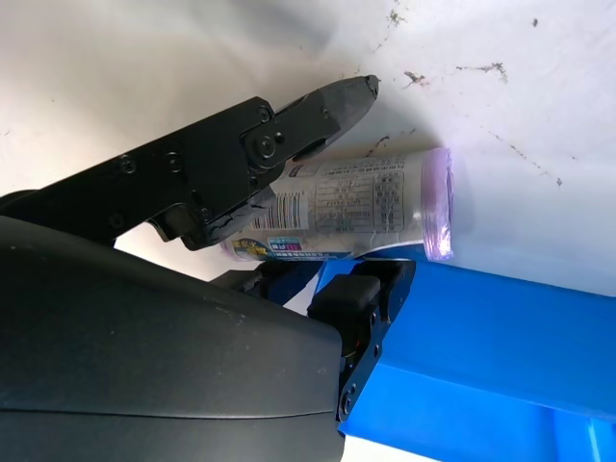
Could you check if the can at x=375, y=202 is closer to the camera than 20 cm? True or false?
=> True.
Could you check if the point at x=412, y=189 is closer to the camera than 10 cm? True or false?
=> False.
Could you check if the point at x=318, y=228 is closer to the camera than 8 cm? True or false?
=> False.
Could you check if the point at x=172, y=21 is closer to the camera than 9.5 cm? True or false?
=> False.
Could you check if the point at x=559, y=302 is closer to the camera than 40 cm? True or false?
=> True.
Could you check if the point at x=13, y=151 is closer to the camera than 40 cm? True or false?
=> True.
